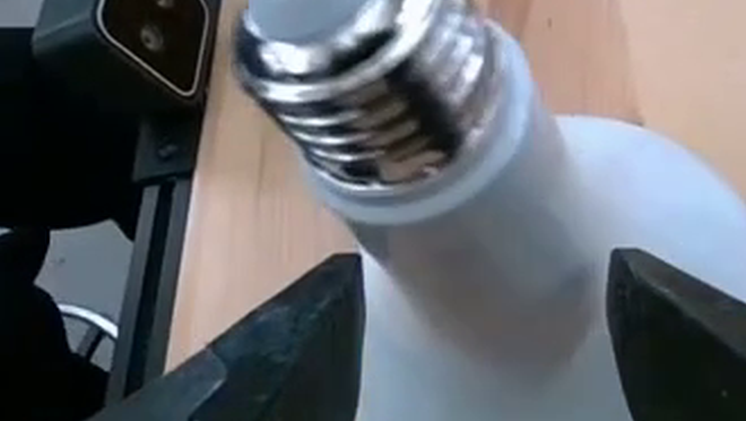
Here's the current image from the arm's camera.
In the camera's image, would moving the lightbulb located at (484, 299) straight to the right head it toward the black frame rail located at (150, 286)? No.
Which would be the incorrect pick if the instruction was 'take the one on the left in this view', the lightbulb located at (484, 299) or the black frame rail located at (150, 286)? The lightbulb.
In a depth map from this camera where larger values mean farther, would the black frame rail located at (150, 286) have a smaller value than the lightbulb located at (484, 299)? No.
